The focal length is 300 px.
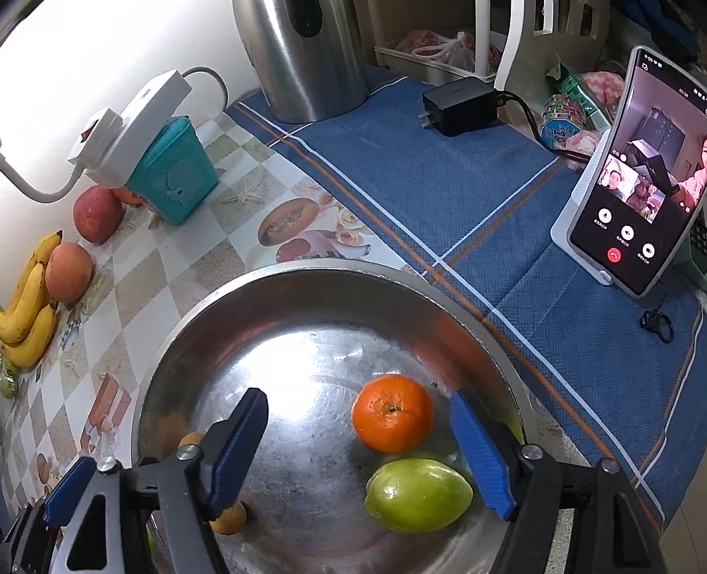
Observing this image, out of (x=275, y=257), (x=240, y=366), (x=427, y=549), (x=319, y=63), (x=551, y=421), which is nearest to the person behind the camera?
(x=427, y=549)

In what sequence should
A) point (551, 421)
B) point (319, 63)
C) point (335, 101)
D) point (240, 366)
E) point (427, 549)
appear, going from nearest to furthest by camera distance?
point (427, 549) → point (551, 421) → point (240, 366) → point (319, 63) → point (335, 101)

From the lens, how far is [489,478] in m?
0.061

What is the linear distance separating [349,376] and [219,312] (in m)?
0.089

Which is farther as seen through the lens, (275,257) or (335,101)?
(335,101)

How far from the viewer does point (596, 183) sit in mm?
139

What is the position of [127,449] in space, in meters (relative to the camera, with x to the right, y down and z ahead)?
(-0.186, 0.126, 0.163)

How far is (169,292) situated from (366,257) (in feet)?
0.550

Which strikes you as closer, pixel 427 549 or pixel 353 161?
pixel 427 549

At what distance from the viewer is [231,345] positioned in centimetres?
18.0

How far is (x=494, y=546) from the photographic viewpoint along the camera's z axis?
3.62 inches

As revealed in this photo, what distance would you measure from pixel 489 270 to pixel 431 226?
0.170 feet

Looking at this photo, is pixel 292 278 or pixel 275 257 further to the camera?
pixel 275 257

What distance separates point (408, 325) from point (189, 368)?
14.2 centimetres

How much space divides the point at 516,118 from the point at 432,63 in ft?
0.545

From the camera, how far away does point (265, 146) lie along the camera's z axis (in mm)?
290

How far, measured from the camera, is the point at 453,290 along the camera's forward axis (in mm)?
182

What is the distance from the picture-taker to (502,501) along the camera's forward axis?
51 millimetres

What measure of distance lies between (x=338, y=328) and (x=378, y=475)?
9.0cm

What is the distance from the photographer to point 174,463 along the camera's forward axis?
59mm

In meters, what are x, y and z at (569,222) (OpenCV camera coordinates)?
(0.169, -0.056, 0.187)

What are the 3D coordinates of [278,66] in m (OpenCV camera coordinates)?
(-0.079, -0.235, 0.245)

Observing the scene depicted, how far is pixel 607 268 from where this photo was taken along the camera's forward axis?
0.153 metres
